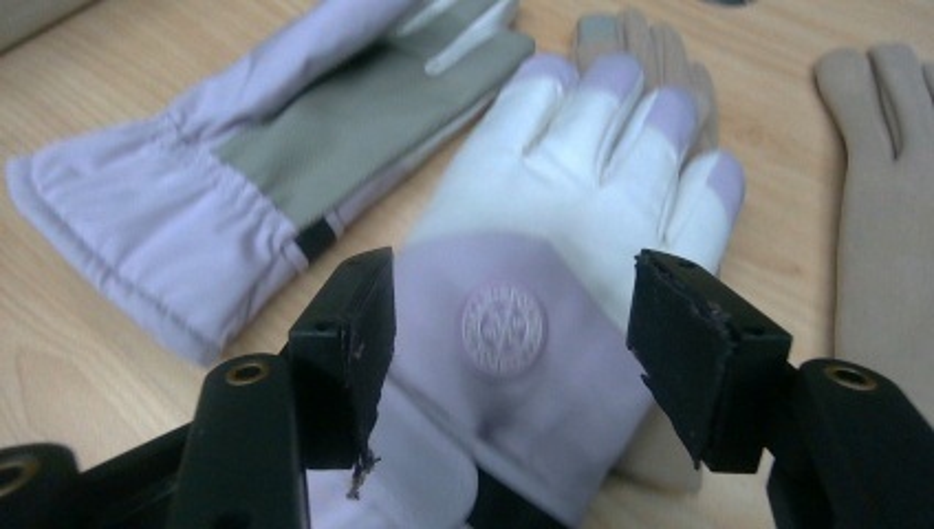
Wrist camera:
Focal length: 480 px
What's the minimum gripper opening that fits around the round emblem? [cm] 2.6 cm
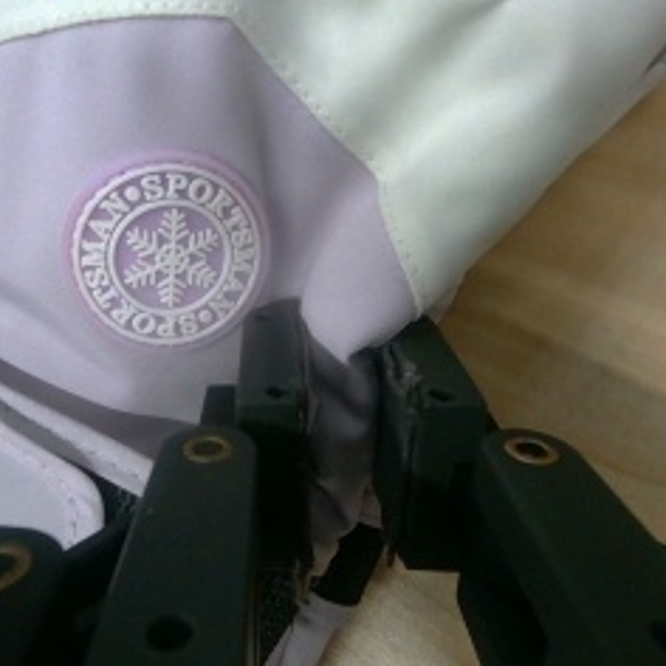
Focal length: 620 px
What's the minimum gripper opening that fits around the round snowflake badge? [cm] 2.6 cm
